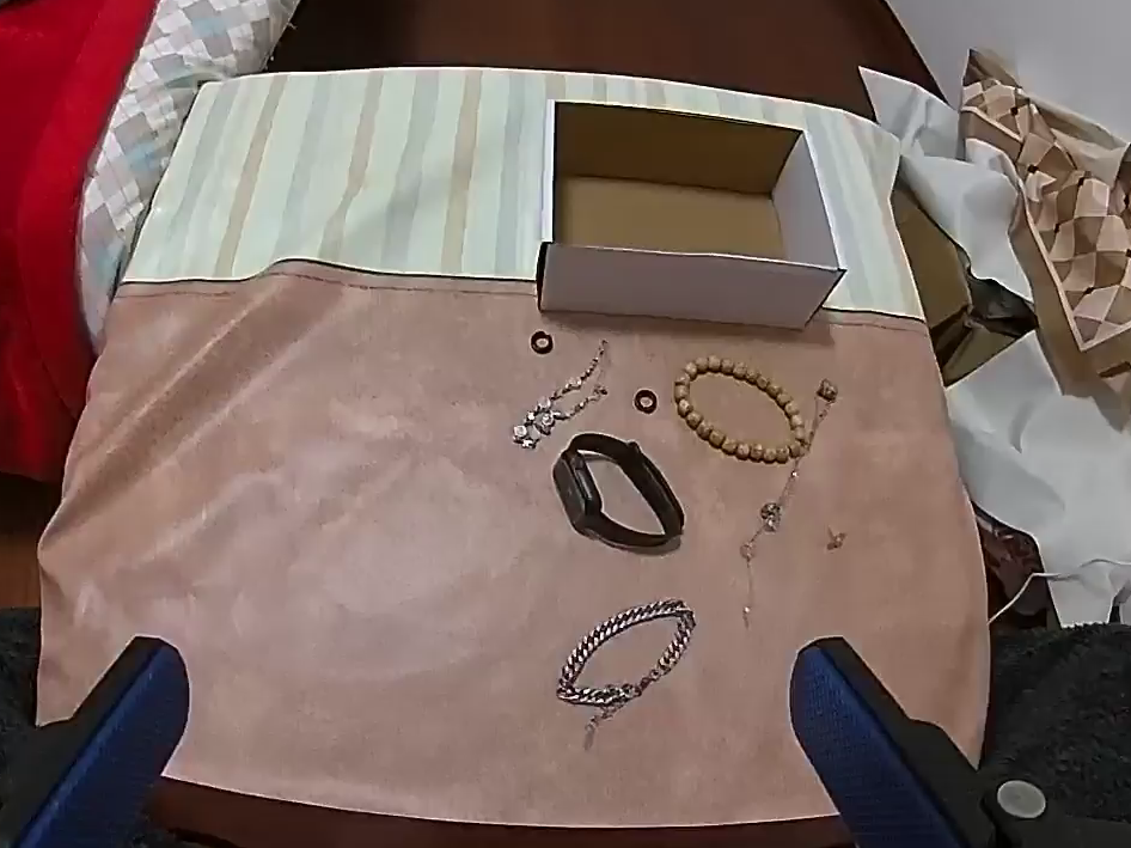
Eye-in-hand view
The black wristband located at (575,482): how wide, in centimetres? About 5.9 cm.
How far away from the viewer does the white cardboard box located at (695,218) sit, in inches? About 19.2 in.
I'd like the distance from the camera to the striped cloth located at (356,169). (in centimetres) About 50.6 cm.
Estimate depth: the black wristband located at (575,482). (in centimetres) About 41.0 cm.
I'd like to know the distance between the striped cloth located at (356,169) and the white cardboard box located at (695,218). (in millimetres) About 246 mm.
